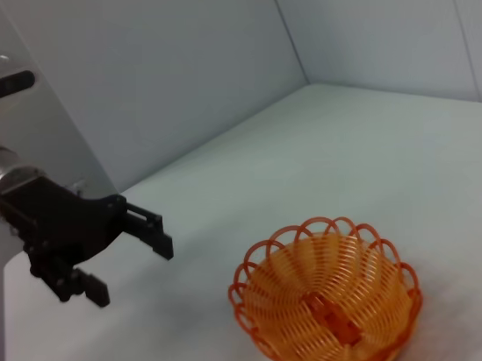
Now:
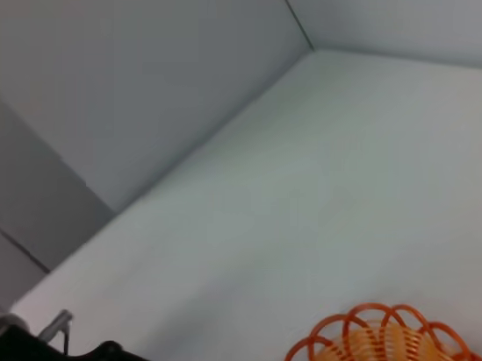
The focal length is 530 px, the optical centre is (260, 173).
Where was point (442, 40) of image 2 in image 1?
[409, 74]
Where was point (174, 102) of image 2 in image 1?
[185, 105]
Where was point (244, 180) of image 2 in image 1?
[235, 170]
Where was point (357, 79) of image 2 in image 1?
[341, 104]
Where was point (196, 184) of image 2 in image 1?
[194, 173]
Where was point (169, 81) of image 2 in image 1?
[185, 87]
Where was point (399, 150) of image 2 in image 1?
[363, 150]
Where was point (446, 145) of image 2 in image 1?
[399, 148]
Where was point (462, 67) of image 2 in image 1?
[423, 98]
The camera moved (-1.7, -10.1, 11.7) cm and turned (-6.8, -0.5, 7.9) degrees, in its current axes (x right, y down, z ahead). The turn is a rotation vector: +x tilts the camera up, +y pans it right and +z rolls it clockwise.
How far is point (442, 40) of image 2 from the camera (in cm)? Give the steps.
In image 1: (409, 74)
Lens distortion: small
Without the rotation = (409, 74) rotated by (6.8, 0.5, -7.9) degrees = (399, -14)
Disparity in y = -14 − 40 = -54 px
Pixels from centre = -14 − 173 = -187 px
Depth = (focal length × move down − pixels from centre × move ahead) ÷ disparity = (530 × (-10.1) − (-187) × 11.7) ÷ (-54) = (-5353 − (-2187.9)) ÷ (-54) = -3165.1 ÷ (-54) = 58.6 cm
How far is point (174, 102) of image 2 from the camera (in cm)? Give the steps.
In image 1: (185, 105)
Lens distortion: small
Without the rotation = (185, 105) rotated by (6.8, 0.5, -7.9) degrees = (175, 51)
Disparity in y = 51 − 102 = -51 px
Pixels from centre = 51 − 173 = -122 px
Depth = (focal length × move down − pixels from centre × move ahead) ÷ disparity = (530 × (-10.1) − (-122) × 11.7) ÷ (-51) = (-5353 − (-1427.4)) ÷ (-51) = -3925.6 ÷ (-51) = 77.0 cm
